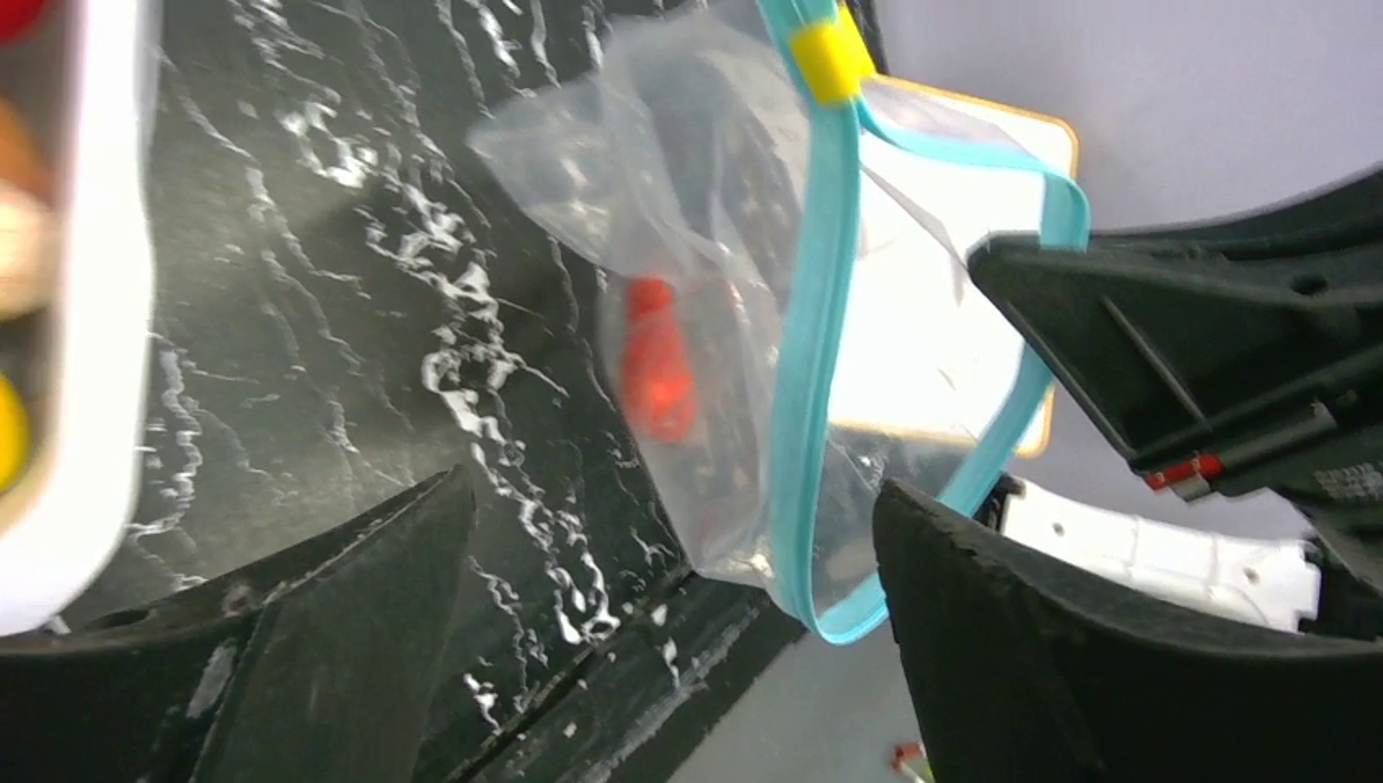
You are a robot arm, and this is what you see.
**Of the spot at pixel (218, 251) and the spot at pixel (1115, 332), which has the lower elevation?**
the spot at pixel (218, 251)

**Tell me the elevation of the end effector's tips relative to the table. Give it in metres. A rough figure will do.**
0.26 meters

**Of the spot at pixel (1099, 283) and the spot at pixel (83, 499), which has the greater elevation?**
the spot at pixel (1099, 283)

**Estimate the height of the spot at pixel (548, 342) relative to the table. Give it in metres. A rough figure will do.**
0.00 meters

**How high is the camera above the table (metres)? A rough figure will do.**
0.37 meters

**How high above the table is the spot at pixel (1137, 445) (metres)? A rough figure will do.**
0.30 meters

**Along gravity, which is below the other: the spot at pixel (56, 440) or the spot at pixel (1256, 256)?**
the spot at pixel (56, 440)

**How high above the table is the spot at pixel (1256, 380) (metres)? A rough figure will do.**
0.33 meters

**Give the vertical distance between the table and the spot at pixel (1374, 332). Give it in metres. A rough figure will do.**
0.36 meters

